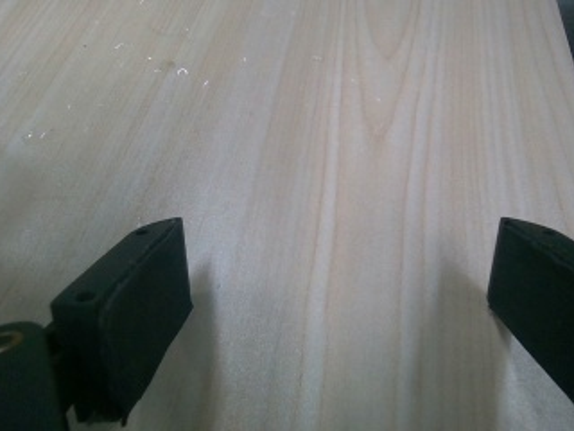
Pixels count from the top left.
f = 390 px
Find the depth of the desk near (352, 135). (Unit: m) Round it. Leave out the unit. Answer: 0.13
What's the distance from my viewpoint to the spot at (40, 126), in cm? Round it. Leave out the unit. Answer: 13
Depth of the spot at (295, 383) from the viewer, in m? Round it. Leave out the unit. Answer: 0.09
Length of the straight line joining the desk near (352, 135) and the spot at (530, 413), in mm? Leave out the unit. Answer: 90
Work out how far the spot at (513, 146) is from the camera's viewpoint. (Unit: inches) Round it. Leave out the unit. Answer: 5
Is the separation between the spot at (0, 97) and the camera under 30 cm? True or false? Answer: True.
